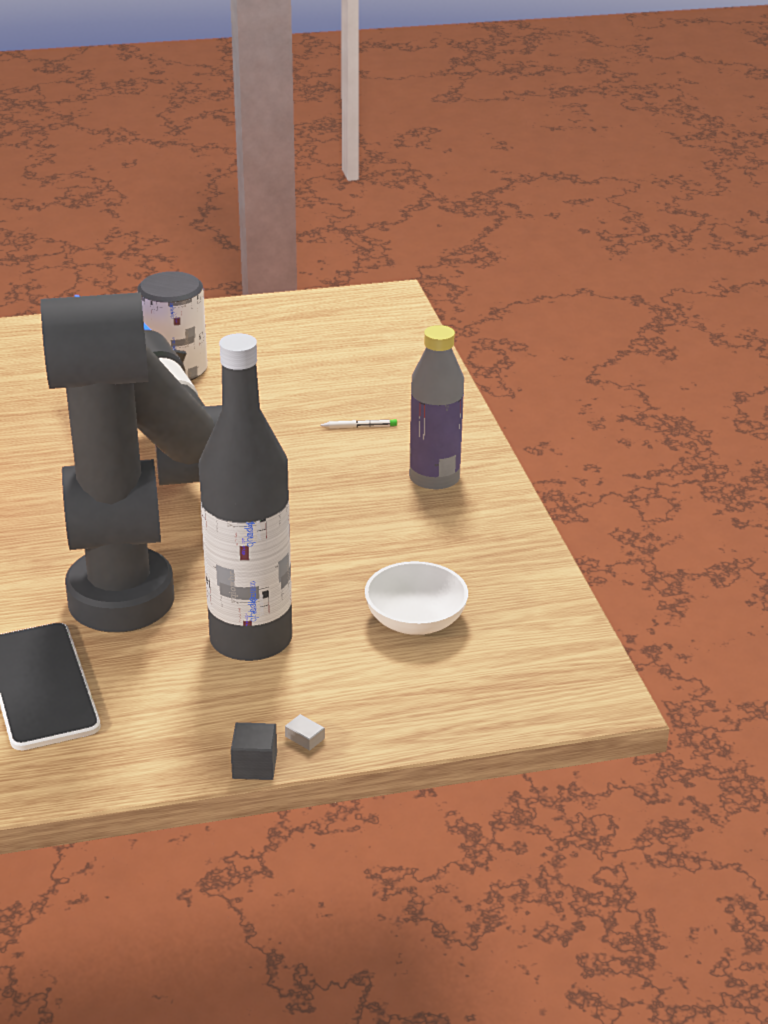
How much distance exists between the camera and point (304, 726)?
136.0 cm

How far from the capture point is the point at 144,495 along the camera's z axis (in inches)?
56.22

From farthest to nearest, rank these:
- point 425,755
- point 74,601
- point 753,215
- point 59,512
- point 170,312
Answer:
point 753,215, point 170,312, point 59,512, point 74,601, point 425,755

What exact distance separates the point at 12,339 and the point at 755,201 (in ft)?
10.534

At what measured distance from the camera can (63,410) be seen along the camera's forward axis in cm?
181.6

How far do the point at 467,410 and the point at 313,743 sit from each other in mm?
583

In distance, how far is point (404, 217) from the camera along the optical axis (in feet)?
15.004

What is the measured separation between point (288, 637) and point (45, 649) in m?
0.217

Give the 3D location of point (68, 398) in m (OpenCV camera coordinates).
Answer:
(-0.266, -0.096, 1.369)

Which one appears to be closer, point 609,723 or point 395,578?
point 609,723

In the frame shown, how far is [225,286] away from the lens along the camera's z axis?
13.767 feet

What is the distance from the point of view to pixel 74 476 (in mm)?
1430

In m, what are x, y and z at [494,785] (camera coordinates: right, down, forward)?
(0.182, 0.450, 2.667)

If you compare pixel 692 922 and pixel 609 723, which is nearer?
pixel 609 723

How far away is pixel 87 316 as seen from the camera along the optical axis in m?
1.316

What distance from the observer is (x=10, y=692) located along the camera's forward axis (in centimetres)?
140.0

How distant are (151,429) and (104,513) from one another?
0.103 meters
